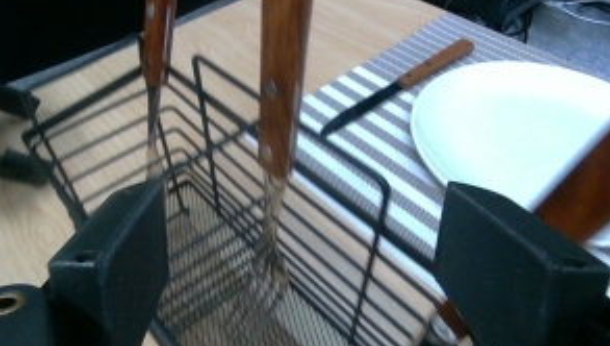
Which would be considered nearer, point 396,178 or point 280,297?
point 280,297

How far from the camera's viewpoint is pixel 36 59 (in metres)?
1.195

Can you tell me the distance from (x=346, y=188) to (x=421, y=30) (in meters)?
0.251

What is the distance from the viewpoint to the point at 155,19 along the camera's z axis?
0.215m

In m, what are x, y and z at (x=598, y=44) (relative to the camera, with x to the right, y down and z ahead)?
(0.977, -0.427, 1.640)

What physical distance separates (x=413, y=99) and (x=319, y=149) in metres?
0.110

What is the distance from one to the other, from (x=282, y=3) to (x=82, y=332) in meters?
0.104

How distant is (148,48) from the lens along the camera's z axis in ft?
0.731

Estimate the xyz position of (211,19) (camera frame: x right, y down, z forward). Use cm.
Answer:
(-11.0, -17.8, 52.5)

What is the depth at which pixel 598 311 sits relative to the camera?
0.072 metres

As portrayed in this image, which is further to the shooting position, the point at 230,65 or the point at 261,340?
the point at 230,65

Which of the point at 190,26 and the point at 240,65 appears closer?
the point at 240,65

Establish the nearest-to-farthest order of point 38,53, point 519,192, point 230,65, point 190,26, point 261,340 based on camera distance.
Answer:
point 261,340 → point 519,192 → point 230,65 → point 190,26 → point 38,53

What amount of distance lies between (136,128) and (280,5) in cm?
30.6

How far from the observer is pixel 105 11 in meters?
1.271

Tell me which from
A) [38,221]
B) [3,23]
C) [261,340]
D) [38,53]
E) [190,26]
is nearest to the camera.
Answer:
[261,340]

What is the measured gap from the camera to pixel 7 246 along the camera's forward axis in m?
0.302

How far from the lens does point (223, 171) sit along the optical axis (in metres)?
0.330

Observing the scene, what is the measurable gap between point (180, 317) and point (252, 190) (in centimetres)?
11.4

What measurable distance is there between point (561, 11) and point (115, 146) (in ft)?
6.167

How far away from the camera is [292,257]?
30.3 centimetres

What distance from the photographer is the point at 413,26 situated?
0.520 metres

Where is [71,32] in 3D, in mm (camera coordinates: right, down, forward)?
(-660, -399, 1230)
